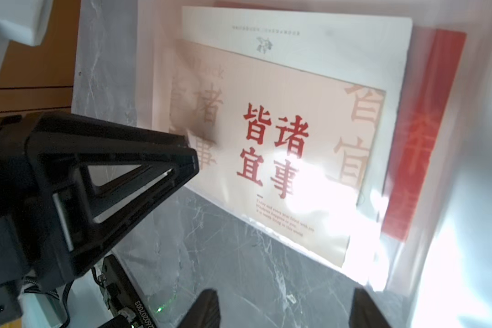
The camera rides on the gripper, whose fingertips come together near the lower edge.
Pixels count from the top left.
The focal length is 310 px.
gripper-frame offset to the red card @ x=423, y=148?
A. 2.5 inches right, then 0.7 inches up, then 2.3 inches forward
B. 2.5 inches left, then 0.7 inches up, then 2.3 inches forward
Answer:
A. 2.5 inches right, then 0.7 inches up, then 2.3 inches forward
